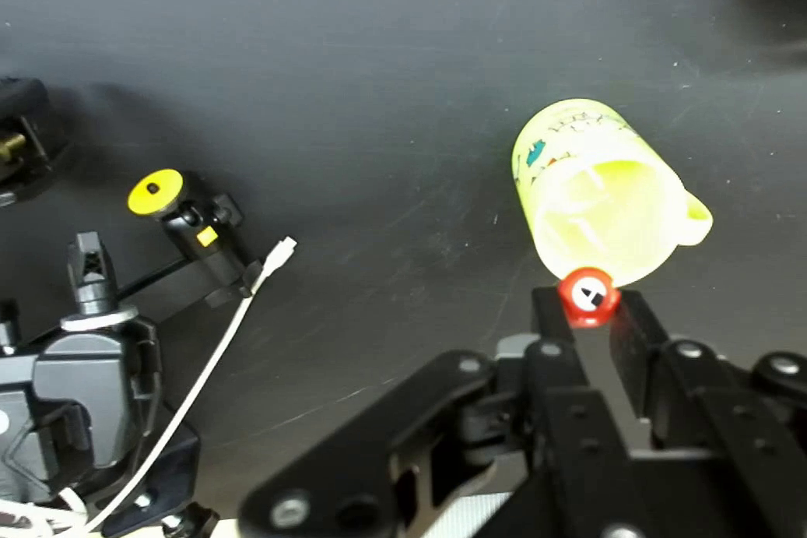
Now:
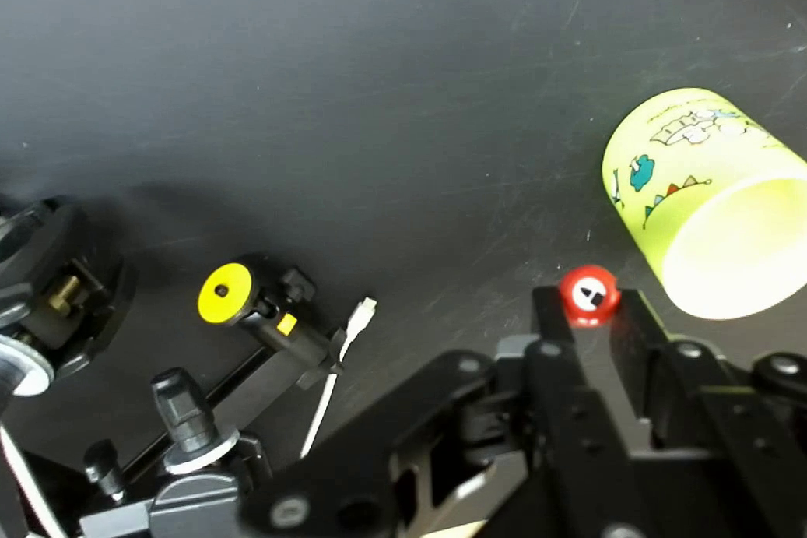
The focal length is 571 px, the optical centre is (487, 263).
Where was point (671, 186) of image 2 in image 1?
[552, 159]
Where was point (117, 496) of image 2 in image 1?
[9, 349]
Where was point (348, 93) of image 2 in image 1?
[301, 41]
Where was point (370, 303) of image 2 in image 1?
[289, 242]
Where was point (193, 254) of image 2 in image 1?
[134, 159]
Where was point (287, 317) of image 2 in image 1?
[208, 230]
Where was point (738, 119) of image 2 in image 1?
[619, 123]
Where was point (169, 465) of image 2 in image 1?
[64, 321]
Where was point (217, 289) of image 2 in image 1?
[149, 186]
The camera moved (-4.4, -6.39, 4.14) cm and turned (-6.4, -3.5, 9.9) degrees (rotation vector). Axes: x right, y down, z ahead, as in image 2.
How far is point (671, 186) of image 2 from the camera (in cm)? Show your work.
In image 1: (552, 159)
Lens distortion: small
Without the rotation = (552, 159) rotated by (6.4, 3.5, -9.9) degrees = (565, 77)
Shift in y = 77 - 186 = -109 px
Pixels from centre = 77 - 263 = -186 px
Depth = (focal length × move down - pixels from centre × move ahead) / shift = (571 × (-6.39) - (-186) × 4.14) / (-109) = (-3648.69 - (-770.04)) / (-109) = -2878.65 / (-109) = 26.4 cm
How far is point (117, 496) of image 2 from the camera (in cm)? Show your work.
In image 1: (9, 349)
Lens distortion: small
Without the rotation = (9, 349) rotated by (6.4, 3.5, -9.9) degrees = (88, 355)
Shift in y = 355 - 496 = -141 px
Pixels from centre = 355 - 263 = 92 px
Depth = (focal length × move down - pixels from centre × move ahead) / shift = (571 × (-6.39) - 92 × 4.14) / (-141) = (-3648.69 - 380.88) / (-141) = -4029.57 / (-141) = 28.6 cm
